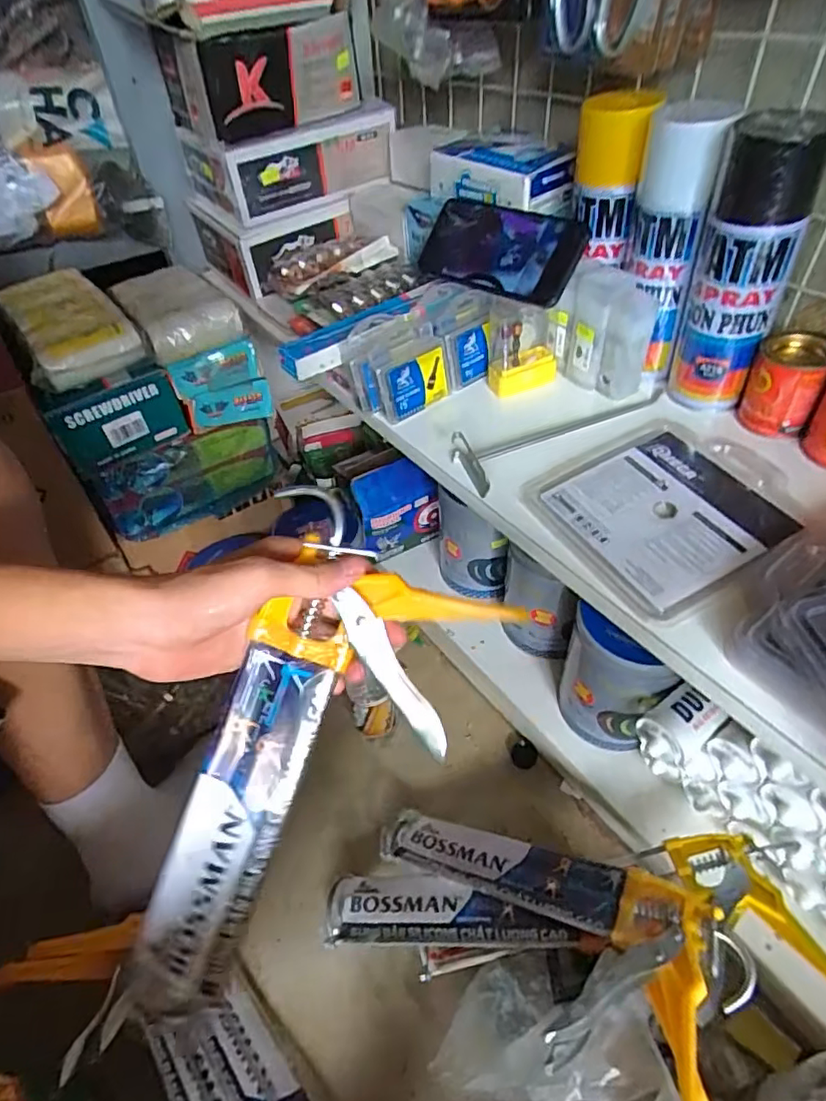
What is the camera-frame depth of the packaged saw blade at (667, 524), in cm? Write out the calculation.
Opposite edges: (536, 498), (800, 526)
True size parallel to the image plane ≈ 20.1 cm
Size in the image = √((800 − 536)² + (526 − 498)²) = 265 px
Focal length ≈ 580 px
Distance = focal length × true size ÷ size in the image = 580 × 20.1 ÷ 265 = 44.0 cm
